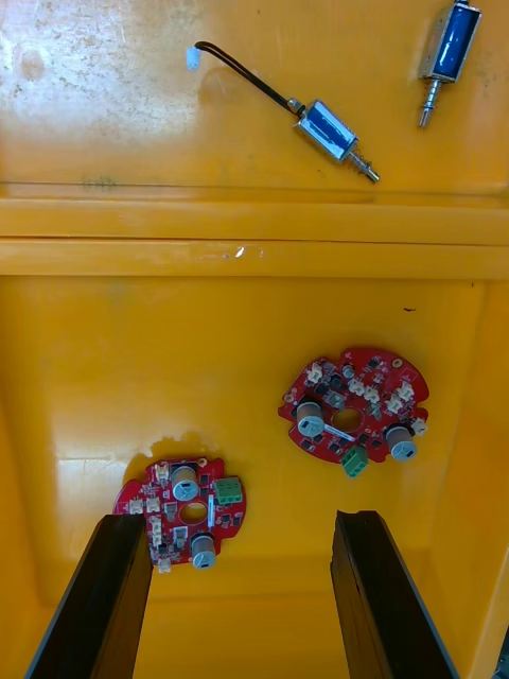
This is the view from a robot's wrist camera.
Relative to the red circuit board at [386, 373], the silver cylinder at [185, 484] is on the left in the image.
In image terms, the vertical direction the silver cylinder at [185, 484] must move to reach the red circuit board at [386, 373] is up.
